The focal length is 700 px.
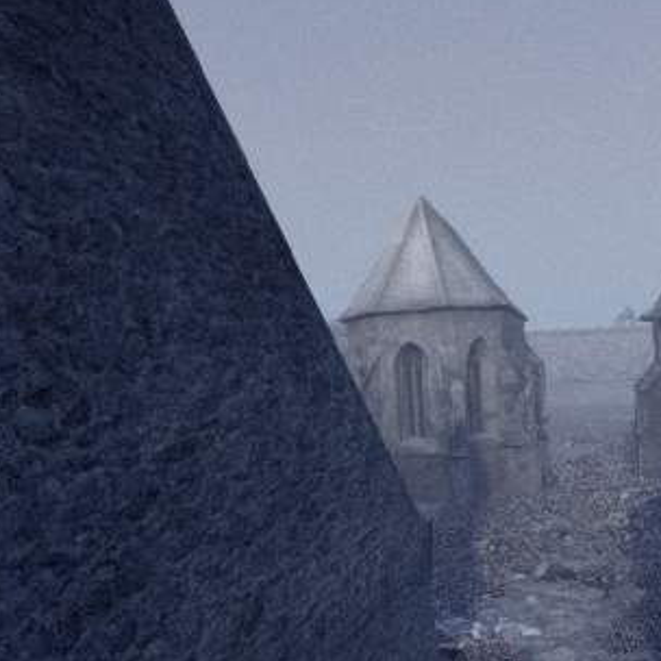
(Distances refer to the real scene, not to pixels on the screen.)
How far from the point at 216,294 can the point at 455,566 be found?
14.6 meters

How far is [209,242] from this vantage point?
542cm

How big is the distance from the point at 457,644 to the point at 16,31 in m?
11.3

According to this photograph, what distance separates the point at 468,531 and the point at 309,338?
15.2m

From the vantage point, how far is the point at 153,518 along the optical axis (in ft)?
15.0

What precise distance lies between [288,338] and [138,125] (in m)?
2.27

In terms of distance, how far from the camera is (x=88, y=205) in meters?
4.31

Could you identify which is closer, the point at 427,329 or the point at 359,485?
the point at 359,485

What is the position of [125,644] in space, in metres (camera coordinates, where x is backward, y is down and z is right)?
(-4.23, 1.90, -1.20)

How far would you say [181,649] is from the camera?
4.69 metres

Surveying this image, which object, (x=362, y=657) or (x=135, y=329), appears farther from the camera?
(x=362, y=657)

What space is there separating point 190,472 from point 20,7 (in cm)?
285

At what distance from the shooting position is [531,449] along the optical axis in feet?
81.5

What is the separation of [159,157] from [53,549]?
8.47ft

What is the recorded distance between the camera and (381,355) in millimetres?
25555

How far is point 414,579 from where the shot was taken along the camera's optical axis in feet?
30.1

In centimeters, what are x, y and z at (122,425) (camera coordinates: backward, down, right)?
(-441, 60, -121)

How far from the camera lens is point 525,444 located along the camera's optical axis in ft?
82.1

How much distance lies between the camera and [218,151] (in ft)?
18.5

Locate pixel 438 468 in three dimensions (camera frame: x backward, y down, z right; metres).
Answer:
(-24.81, 5.13, 4.04)

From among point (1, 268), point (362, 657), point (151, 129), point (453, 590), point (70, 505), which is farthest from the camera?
point (453, 590)

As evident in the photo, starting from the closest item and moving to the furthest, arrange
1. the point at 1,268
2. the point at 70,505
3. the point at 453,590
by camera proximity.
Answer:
1. the point at 1,268
2. the point at 70,505
3. the point at 453,590

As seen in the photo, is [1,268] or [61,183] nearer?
[1,268]
